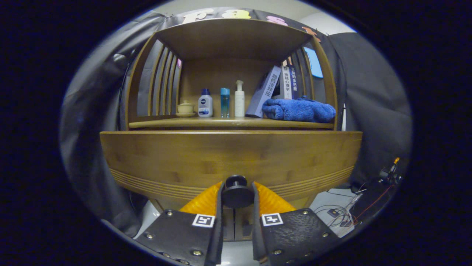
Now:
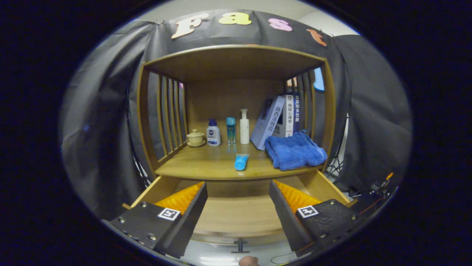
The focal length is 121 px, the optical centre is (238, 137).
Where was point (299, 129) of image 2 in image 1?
[298, 96]
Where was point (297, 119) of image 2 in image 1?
[295, 89]
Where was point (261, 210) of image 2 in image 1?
hidden
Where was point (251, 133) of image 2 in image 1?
[247, 108]
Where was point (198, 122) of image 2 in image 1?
[191, 95]
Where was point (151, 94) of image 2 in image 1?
[149, 72]
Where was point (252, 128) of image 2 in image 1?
[248, 103]
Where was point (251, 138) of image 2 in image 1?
[247, 112]
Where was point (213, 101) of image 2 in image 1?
[209, 77]
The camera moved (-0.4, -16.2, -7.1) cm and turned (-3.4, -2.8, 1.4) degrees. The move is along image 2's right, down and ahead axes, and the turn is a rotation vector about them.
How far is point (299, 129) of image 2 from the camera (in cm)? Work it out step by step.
Match in image 1: (298, 96)
Lens distortion: too large to triangulate
Depth ≈ 44.8 cm
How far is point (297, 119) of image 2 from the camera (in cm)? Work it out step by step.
Match in image 1: (295, 89)
Lens distortion: too large to triangulate
Depth ≈ 44.2 cm
